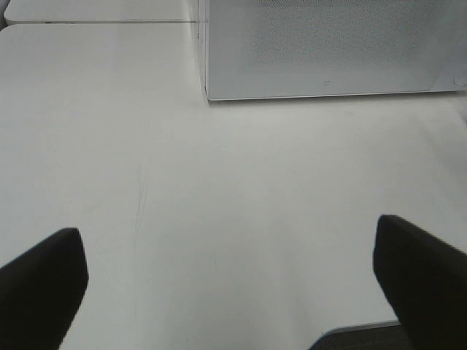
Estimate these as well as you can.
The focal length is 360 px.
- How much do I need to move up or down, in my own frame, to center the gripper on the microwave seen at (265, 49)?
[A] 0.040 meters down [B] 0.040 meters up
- [B] 0.040 meters up
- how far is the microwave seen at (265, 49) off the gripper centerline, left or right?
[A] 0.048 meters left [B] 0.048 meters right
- [B] 0.048 meters right
